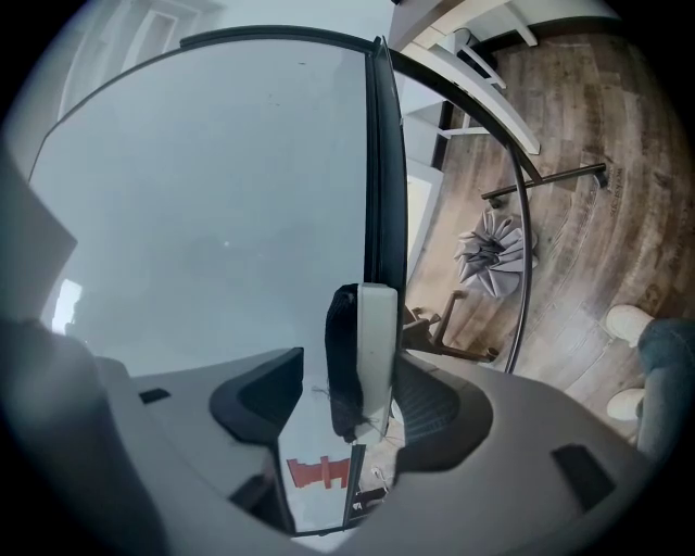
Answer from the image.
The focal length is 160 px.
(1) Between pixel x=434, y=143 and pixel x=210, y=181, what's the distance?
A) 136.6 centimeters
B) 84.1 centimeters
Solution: A
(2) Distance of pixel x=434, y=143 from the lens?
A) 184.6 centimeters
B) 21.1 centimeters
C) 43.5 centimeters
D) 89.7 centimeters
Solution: D
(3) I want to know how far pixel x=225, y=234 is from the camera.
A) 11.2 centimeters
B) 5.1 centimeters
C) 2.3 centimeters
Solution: A
